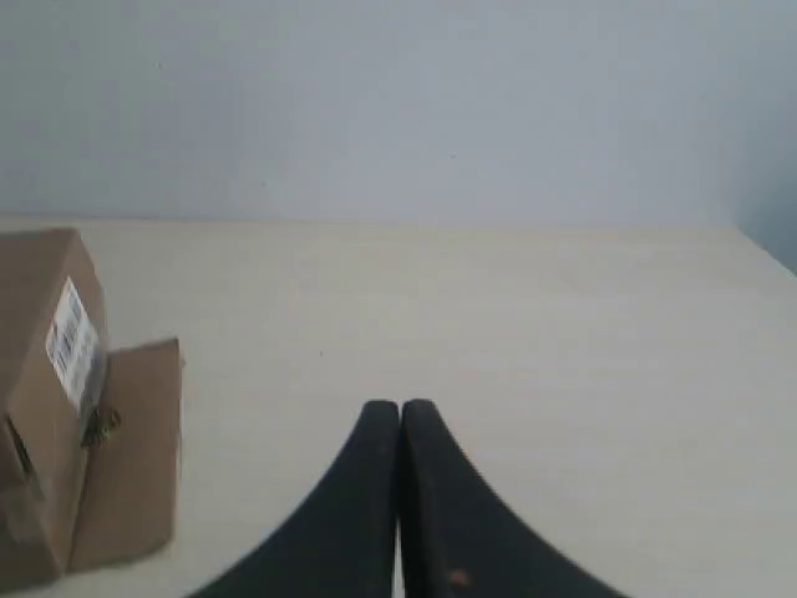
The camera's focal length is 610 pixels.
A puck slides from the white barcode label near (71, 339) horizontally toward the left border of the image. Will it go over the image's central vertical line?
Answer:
no
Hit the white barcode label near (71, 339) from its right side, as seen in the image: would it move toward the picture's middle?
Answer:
no
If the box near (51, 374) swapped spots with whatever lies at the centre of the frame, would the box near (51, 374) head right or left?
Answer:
right
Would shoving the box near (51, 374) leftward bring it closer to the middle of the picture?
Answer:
no
